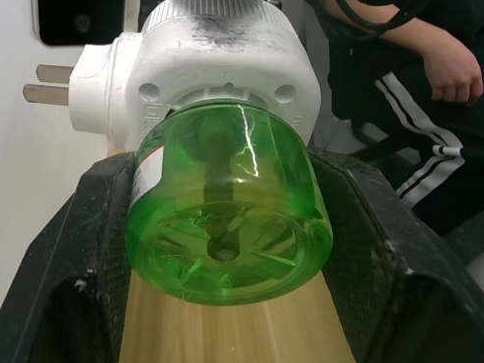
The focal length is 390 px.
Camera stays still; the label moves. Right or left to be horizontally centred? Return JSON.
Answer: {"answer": "right"}
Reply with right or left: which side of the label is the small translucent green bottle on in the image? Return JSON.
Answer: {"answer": "right"}
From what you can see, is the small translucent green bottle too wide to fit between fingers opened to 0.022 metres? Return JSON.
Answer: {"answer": true}
